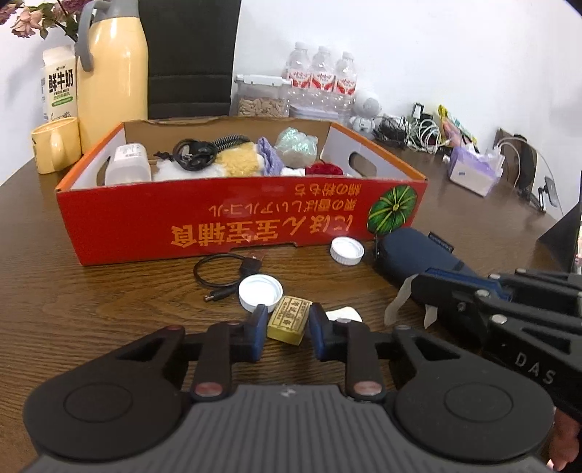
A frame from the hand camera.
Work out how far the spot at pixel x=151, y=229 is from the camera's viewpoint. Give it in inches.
7.1
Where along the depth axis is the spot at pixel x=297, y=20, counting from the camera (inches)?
20.1
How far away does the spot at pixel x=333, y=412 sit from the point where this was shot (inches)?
2.0
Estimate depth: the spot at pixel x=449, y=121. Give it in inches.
28.4
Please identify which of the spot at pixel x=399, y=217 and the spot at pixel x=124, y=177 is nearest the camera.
spot at pixel x=124, y=177
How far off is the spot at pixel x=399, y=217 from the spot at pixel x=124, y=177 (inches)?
10.3
